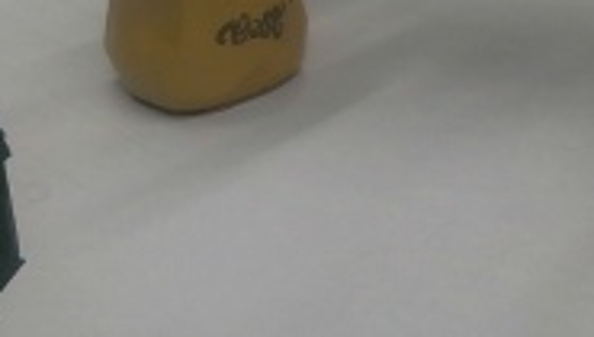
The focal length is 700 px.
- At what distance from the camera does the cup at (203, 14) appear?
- 36.2 cm
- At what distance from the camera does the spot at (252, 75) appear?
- 38.8 cm
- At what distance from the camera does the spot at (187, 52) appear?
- 36.9 cm
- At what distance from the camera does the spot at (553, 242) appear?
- 29.9 cm
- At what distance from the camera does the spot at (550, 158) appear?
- 34.8 cm
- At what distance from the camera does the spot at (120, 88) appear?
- 39.8 cm
